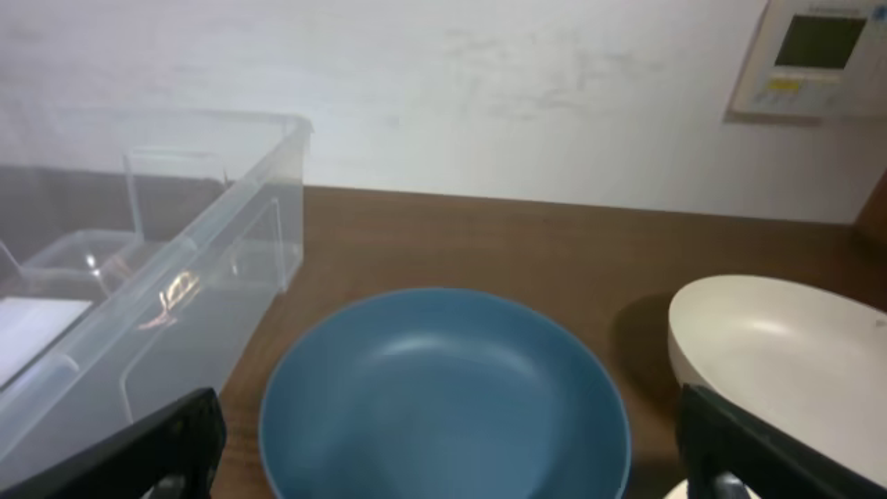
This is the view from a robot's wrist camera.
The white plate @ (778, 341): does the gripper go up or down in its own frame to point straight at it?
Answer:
Down
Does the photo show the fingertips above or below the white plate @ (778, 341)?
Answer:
Below
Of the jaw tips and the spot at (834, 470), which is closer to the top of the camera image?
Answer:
The jaw tips
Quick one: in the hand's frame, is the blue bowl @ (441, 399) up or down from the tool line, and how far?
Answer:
Down by 15.6 centimeters
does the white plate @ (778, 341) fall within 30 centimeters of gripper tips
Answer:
No
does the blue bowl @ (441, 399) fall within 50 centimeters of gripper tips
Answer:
Yes
